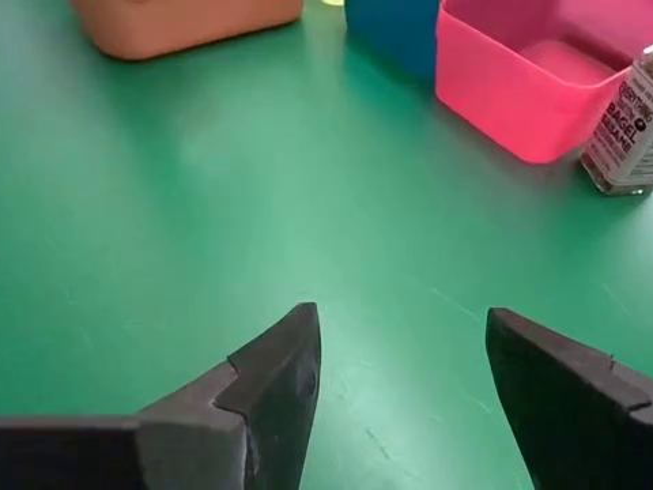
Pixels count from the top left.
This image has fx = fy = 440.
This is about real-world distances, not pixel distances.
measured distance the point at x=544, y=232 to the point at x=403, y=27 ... 20 cm
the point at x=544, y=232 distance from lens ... 26 cm
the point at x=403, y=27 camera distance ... 34 cm
